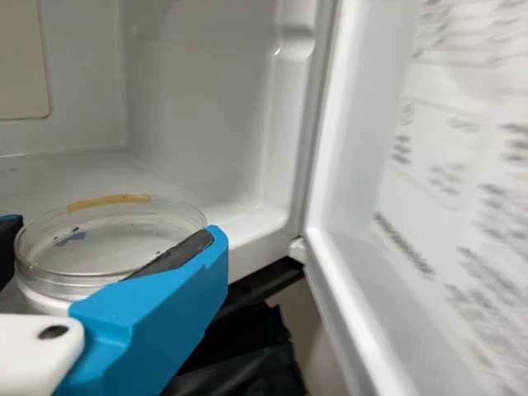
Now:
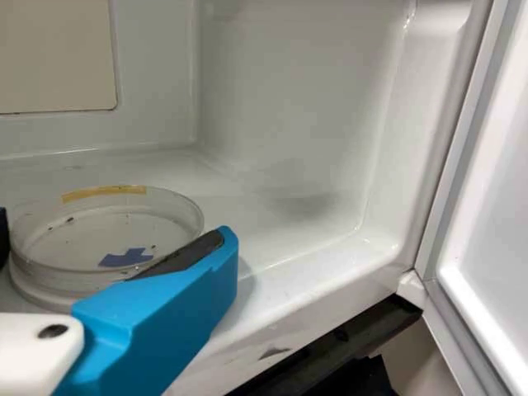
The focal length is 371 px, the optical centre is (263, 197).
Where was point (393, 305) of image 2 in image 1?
[285, 264]
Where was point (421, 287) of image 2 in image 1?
[304, 248]
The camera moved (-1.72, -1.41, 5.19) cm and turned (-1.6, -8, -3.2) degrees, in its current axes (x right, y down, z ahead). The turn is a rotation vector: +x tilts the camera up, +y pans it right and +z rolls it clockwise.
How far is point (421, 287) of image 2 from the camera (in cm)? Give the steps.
Match in image 1: (304, 248)
Lens distortion: small
Corrected for the turn = (304, 248) rotated by (1.6, 8, 3.2) degrees = (355, 242)
Parallax in x = 355 − 421 = -66 px
Pixels from centre = 355 − 263 = 92 px
Depth = (focal length × move right − pixels from centre × move ahead) / parallax = (371 × (-1.72) − 92 × 5.19) / (-66) = (-638.12 − 477.48) / (-66) = -1115.6 / (-66) = 16.9 cm
